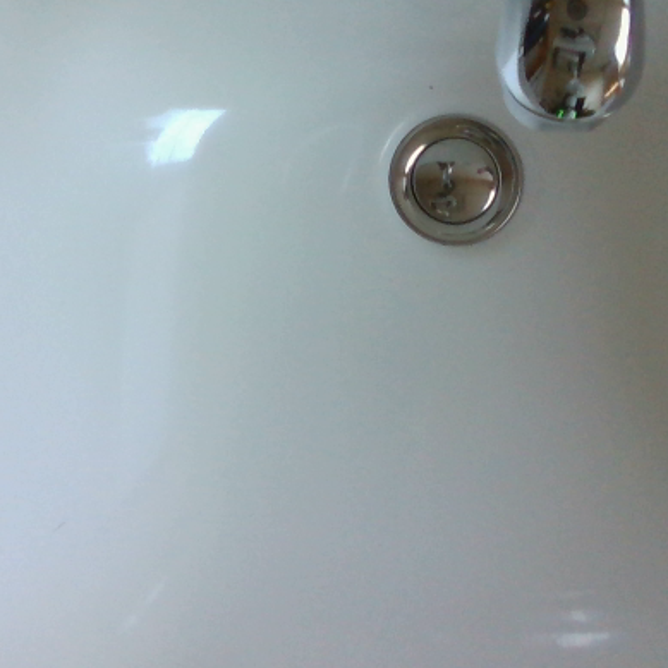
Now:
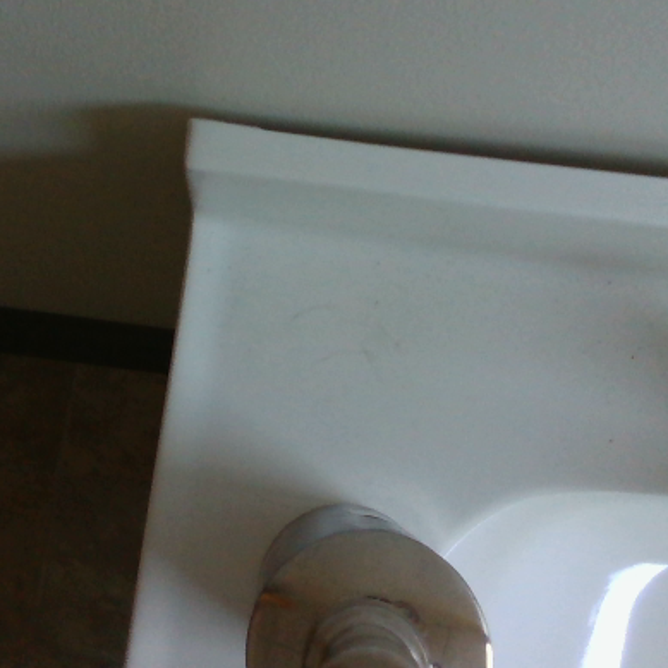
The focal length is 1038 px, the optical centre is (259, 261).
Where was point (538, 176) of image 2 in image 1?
out of view
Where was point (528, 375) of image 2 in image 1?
out of view
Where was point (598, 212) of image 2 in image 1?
out of view
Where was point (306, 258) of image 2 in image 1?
out of view
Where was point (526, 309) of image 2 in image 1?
out of view
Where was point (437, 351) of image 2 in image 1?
out of view
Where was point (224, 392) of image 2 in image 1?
out of view
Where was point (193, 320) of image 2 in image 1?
out of view
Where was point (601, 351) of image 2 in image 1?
out of view
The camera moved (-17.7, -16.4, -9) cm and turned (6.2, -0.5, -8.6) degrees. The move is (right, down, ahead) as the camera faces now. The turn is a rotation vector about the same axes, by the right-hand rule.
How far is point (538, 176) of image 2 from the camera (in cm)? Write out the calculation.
Same point in image 1: out of view, so can't triangulate
Depth ~ 36.3 cm
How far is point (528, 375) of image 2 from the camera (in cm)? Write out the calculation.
Same point in image 1: out of view, so can't triangulate
Depth ~ 40.1 cm
